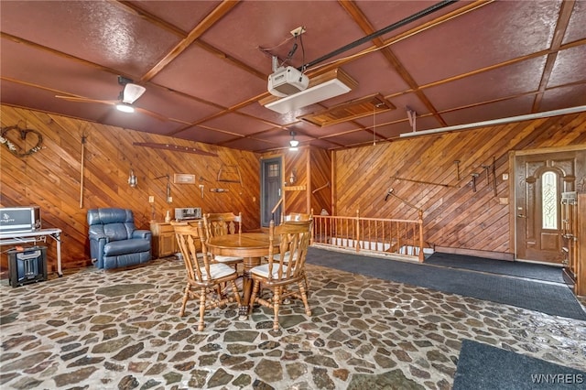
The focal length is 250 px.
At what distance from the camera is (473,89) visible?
3.43m

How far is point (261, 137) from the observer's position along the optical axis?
6.17 metres

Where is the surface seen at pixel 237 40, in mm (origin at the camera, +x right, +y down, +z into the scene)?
(-522, -1454, 2350)

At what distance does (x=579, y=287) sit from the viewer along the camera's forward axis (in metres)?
3.39

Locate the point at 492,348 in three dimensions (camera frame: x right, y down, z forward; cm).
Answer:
(181, 140, 227)

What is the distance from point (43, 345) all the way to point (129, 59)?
9.63 feet

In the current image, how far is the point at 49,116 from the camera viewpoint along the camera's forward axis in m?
4.57

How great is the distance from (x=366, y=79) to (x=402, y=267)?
3.45 m

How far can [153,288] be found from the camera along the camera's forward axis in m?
3.71

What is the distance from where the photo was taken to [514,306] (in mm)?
3090

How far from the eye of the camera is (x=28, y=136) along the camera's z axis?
4379mm

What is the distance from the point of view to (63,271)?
14.9 ft

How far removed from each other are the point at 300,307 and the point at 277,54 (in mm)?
2927

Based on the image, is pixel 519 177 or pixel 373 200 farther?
pixel 373 200

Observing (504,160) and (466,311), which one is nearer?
(466,311)

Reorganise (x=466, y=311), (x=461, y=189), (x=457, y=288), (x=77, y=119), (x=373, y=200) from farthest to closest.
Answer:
(x=373, y=200), (x=461, y=189), (x=77, y=119), (x=457, y=288), (x=466, y=311)

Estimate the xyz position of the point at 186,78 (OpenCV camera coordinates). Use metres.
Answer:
(-1.32, -1.45, 3.09)

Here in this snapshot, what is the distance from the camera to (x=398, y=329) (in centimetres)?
261

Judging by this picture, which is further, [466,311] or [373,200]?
[373,200]

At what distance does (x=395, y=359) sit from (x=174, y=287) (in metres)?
3.10

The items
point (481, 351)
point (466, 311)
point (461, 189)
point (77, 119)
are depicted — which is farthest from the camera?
point (461, 189)

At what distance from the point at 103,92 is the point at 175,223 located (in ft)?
7.87

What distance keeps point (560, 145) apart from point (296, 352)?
610 centimetres
